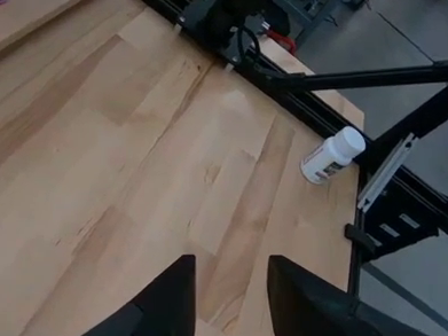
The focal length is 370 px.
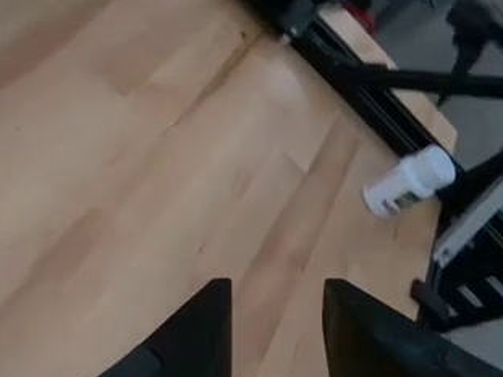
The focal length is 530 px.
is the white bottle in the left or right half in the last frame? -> right
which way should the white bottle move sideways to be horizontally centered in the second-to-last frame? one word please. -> left
